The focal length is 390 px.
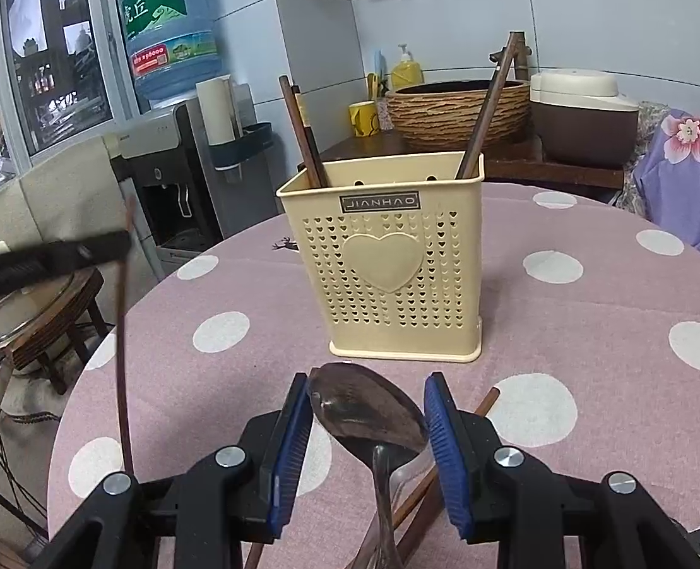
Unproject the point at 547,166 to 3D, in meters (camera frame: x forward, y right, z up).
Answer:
(0.692, 0.400, 0.242)

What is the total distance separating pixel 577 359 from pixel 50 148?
1.323 metres

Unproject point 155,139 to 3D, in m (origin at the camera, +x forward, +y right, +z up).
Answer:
(0.883, -0.516, 0.379)

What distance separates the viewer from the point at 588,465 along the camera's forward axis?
200 millimetres

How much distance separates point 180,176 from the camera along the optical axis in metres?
0.935

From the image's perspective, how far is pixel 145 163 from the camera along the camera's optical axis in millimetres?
965

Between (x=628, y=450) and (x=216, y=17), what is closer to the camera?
(x=628, y=450)

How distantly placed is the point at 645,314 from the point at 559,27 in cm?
101.6

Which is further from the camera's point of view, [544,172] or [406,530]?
[544,172]

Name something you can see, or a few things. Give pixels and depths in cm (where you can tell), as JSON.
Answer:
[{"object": "round table", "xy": [621, 383], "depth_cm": 24.3}, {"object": "water dispenser", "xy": [166, 86]}, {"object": "wooden stool", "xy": [53, 333], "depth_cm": 49.9}, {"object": "metal spoon", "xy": [368, 415], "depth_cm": 12.4}, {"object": "woven bowl", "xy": [457, 112], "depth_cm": 76.5}]

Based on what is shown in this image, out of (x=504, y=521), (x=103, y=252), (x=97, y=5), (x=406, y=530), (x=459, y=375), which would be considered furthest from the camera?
(x=97, y=5)

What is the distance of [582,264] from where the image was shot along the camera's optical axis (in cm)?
38.3

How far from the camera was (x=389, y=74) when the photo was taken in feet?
3.840

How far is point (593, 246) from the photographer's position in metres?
0.410

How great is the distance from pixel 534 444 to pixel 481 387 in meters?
0.066

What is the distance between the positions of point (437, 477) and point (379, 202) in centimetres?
18.3

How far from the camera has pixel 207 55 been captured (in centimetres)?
88.7

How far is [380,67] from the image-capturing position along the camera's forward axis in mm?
1165
